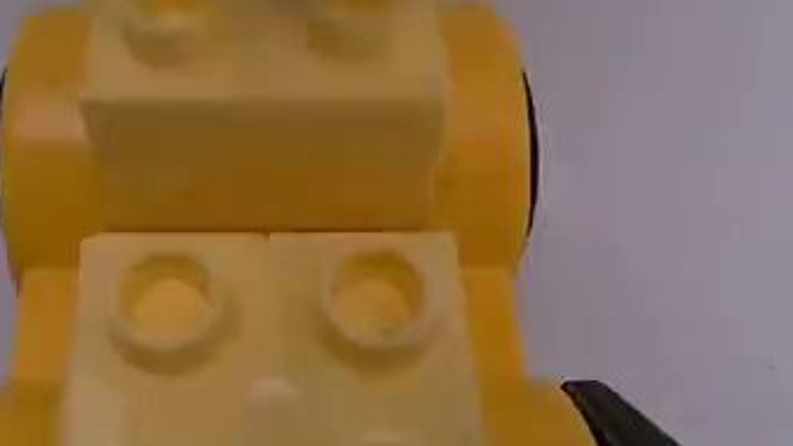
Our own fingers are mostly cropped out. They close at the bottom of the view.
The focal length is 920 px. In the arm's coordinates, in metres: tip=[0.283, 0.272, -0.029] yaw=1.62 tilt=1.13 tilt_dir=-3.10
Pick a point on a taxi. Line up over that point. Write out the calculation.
Taxi: pixel (270, 339)
Spot straight below the gripper: (279, 440)
Error right in the picture ≈ -0.001 m
Error up in the picture ≈ -0.001 m
Picture right, in the arm's axes = (cos(yaw), sin(yaw)) = (cos(1.62), sin(1.62)) = (-0.049, 0.999)
Picture up, in the arm's axes = (-sin(yaw), cos(yaw)) = (-0.999, -0.049)
Move = error right · picture right + error up · picture up = -0.001 · (-0.049, 0.999) + (-0.001) · (-0.999, -0.049) = (0.001, -0.001) m
New position = tip + move = (0.283, 0.272) + (0.001, -0.001) = (0.284, 0.271) m
Distance to move = √(0.001² + (-0.001)²) = 0.001 m
Lined up already (within 0.02 m)? 0.001 < 0.02, so yes
